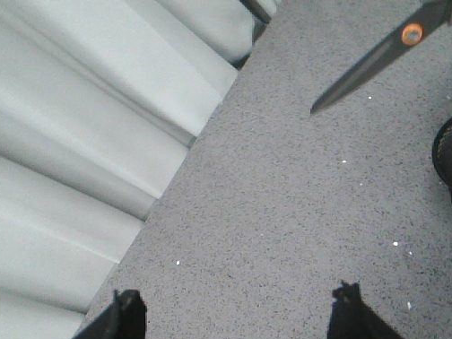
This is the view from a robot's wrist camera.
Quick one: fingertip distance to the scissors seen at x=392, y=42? About 0.191 meters.
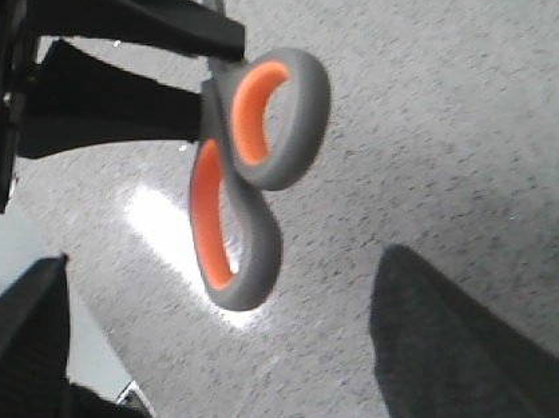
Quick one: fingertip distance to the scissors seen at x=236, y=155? About 0.074 meters.
